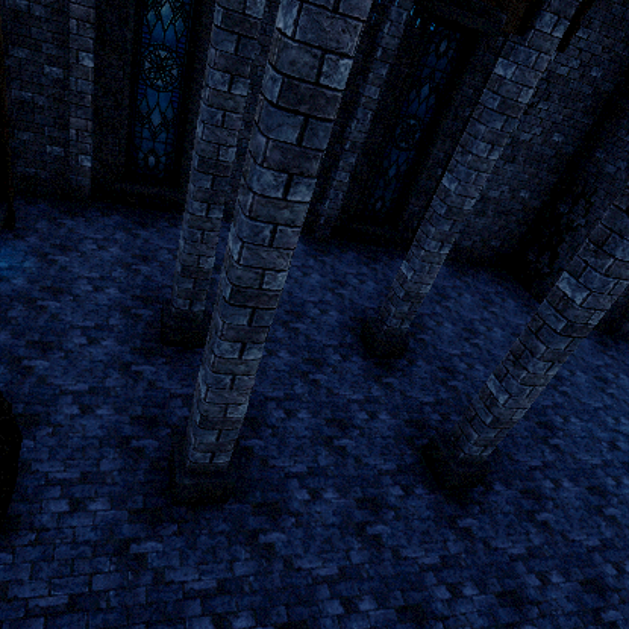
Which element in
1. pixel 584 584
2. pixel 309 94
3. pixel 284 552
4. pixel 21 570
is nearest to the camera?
pixel 309 94

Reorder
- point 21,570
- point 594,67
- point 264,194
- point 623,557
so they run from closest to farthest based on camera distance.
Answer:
point 264,194, point 21,570, point 623,557, point 594,67

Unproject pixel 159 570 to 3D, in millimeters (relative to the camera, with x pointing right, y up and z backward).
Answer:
(-1700, -2815, -4991)

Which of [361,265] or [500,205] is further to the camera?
[500,205]

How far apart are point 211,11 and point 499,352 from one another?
9.36m

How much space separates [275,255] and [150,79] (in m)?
8.40

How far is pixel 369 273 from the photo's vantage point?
41.8ft

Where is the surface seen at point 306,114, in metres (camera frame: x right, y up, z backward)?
(-0.06, 1.37, -3.52)

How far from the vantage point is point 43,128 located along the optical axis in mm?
10084

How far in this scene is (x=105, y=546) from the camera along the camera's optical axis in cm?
502

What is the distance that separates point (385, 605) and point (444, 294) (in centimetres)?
893

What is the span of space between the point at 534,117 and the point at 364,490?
10858 millimetres

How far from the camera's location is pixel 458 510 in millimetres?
7065

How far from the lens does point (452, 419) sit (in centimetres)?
882

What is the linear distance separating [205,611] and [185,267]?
4.67 m

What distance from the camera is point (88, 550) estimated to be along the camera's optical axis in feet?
16.2

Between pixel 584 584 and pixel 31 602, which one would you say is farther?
pixel 584 584

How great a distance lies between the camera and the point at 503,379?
6515 millimetres

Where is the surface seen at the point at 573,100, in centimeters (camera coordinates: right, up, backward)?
(648, 529, -1312)

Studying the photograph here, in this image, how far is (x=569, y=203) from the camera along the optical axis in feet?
46.6

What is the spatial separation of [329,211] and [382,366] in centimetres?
511

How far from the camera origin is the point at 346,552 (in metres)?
5.90

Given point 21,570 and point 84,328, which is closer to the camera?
point 21,570
